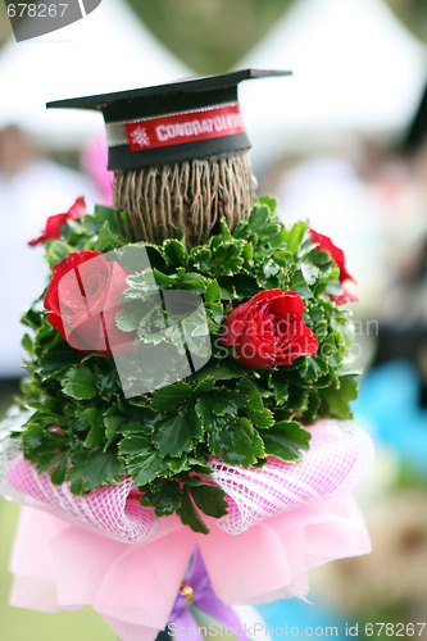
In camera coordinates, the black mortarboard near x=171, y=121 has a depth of 50.3 cm.
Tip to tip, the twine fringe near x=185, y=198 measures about 7.7 cm.
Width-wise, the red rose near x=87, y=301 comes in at 5.5 cm.
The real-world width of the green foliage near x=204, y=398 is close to 19.3 cm.
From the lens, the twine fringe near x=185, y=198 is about 51.2 cm away.
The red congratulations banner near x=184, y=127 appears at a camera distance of 50.4 cm.
